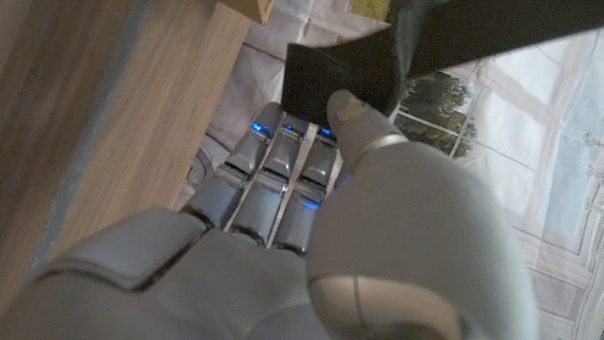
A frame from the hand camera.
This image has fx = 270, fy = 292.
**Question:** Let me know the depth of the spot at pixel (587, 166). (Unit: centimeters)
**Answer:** I'd say 51.2 centimeters.

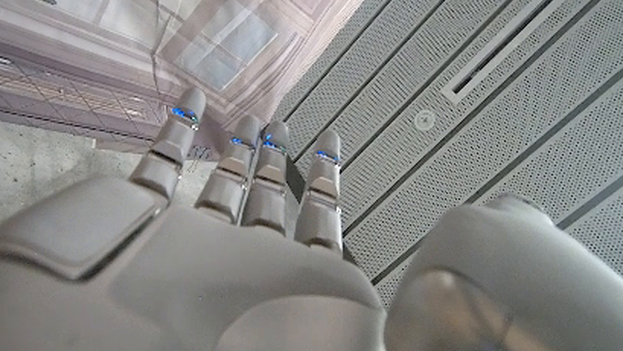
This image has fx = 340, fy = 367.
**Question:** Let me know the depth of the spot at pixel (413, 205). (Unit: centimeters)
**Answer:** I'd say 130.0 centimeters.

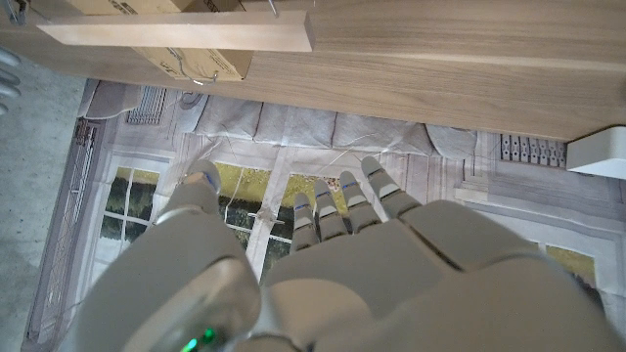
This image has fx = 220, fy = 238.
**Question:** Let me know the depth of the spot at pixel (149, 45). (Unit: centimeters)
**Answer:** I'd say 24.1 centimeters.

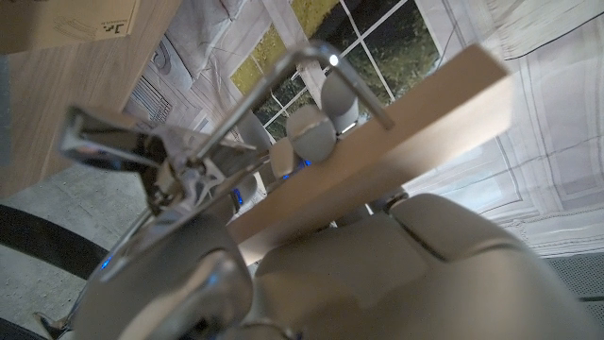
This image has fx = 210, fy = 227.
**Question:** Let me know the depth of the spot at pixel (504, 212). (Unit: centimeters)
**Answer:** I'd say 44.4 centimeters.

